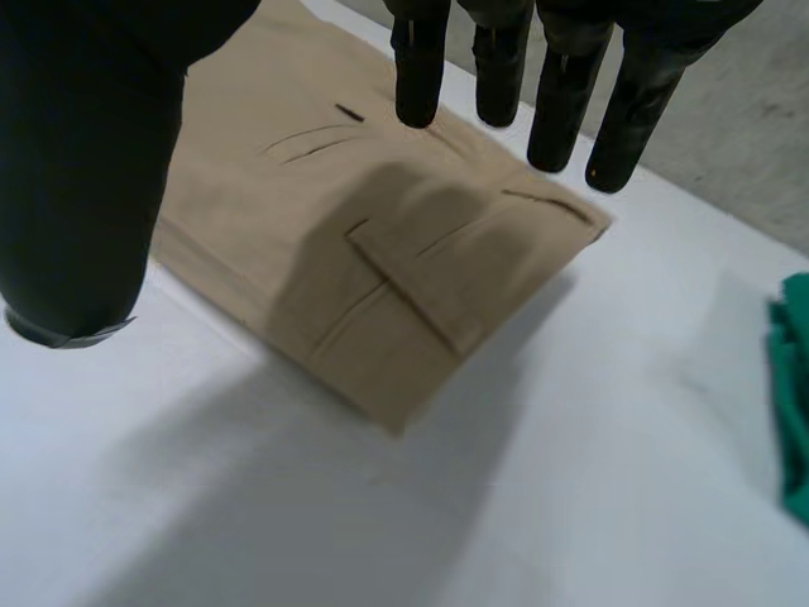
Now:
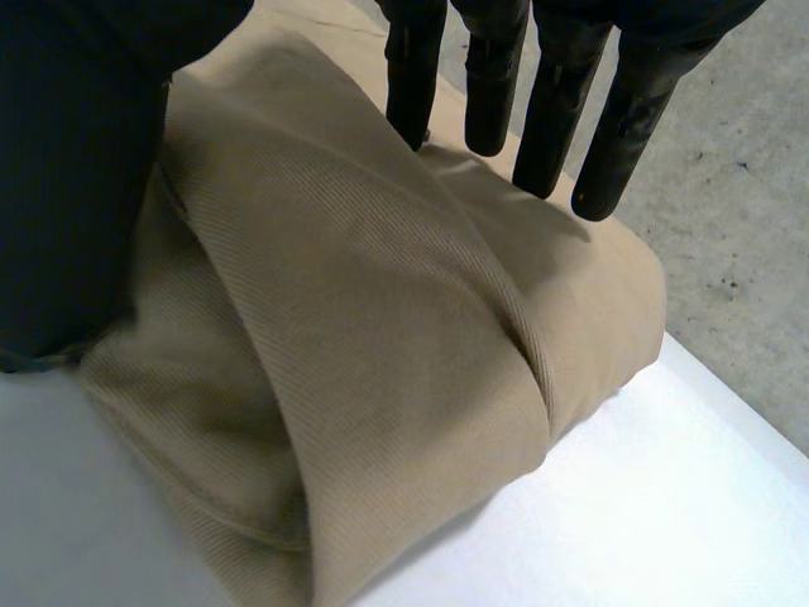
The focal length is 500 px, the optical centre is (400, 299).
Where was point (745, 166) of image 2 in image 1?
out of view
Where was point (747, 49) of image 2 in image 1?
out of view
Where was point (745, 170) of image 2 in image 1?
out of view
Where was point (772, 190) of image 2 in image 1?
out of view
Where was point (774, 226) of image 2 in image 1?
out of view
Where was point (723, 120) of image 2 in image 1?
out of view
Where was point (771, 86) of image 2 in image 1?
out of view
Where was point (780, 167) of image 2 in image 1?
out of view
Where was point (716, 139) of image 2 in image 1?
out of view
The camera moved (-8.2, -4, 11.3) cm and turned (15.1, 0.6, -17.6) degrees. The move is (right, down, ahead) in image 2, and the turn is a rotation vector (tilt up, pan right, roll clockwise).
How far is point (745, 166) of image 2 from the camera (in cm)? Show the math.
Match in image 1: out of view, so can't triangulate
Estimated depth ≈ 48.3 cm
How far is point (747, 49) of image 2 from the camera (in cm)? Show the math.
Match in image 1: out of view, so can't triangulate
Estimated depth ≈ 47.6 cm
